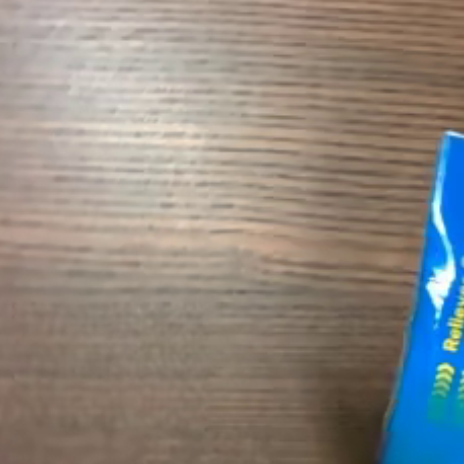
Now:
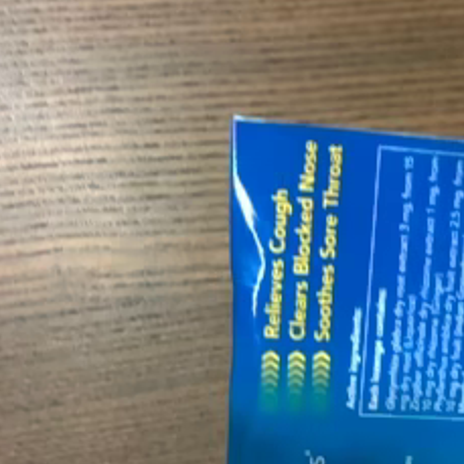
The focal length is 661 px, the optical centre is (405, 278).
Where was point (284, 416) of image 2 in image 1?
[447, 428]
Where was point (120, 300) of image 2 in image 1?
[287, 288]
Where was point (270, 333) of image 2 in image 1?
[449, 346]
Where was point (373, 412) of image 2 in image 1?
out of view
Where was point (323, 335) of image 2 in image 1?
out of view
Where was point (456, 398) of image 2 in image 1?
out of view
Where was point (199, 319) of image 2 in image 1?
[358, 317]
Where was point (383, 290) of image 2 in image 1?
out of view
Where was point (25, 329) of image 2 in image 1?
[195, 301]
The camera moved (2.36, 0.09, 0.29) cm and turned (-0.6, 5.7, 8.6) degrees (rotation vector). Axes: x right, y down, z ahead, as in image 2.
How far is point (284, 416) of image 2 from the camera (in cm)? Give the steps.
In image 1: (447, 428)
Lens distortion: small
Corrected for the turn = (447, 428) rotated by (0.6, -5.7, -8.6) degrees = (403, 417)
Shift in x = 403 - 284 = 119 px
Pixels from centre = 403 - 405 = -2 px
Depth = (focal length * move right - pixels from centre * move ahead) / shift = (661 * 2.36 - (-2) * 0.29) / 119 = (1559.96 - (-0.58)) / 119 = 1560.54 / 119 = 13.1 cm
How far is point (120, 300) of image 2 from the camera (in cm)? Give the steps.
In image 1: (287, 288)
Lens distortion: small
Corrected for the turn = (287, 288) rotated by (0.6, -5.7, -8.6) degrees = (220, 304)
Shift in x = 220 - 120 = 100 px
Pixels from centre = 220 - 405 = -185 px
Depth = (focal length * move right - pixels from centre * move ahead) / shift = (661 * 2.36 - (-185) * 0.29) / 100 = (1559.96 - (-53.65)) / 100 = 1613.61 / 100 = 16.1 cm
